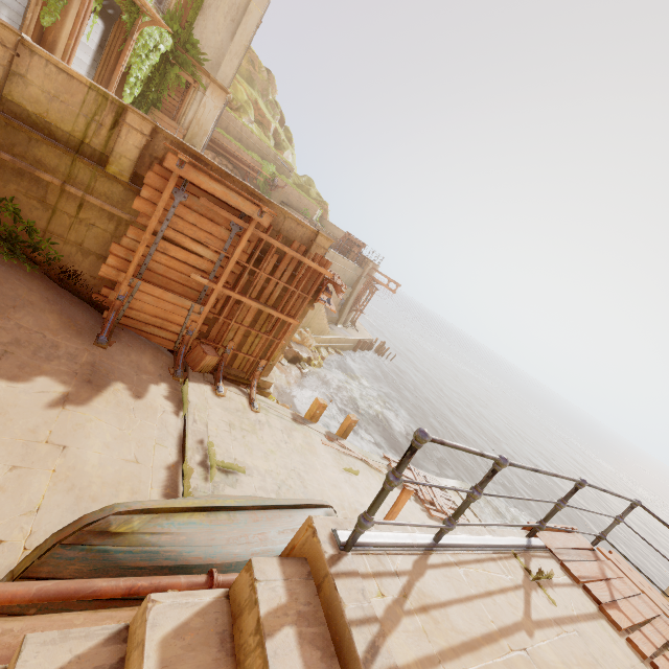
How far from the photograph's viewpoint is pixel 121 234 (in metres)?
8.20

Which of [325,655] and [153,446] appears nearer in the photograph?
[325,655]

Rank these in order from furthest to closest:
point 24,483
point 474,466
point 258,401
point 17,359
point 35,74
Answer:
point 474,466, point 258,401, point 35,74, point 17,359, point 24,483

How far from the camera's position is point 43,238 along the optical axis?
25.2 ft

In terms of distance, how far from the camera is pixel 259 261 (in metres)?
9.77

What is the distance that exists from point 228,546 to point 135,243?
7.23m

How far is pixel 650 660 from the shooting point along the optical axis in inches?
130

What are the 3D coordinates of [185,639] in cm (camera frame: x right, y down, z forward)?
(-79, 161, 177)

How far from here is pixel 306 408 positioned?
18828 mm

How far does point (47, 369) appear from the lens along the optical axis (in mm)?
6227

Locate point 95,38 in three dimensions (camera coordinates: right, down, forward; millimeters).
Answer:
(-8943, -11095, 12523)

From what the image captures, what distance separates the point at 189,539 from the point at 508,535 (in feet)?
12.8

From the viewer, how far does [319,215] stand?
3434 cm

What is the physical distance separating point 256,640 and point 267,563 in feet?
1.21

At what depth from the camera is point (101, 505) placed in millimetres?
4926

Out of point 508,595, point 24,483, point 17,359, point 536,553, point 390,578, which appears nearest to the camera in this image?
point 390,578

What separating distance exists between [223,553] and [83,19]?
53.7ft

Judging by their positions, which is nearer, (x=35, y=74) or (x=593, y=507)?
(x=35, y=74)

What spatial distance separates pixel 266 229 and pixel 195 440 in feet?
19.2

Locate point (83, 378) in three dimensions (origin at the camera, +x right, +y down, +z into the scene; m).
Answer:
(-4.93, 0.87, 6.56)

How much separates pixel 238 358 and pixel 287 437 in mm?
2980

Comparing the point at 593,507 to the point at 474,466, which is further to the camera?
the point at 593,507

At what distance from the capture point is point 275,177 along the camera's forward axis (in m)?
26.9
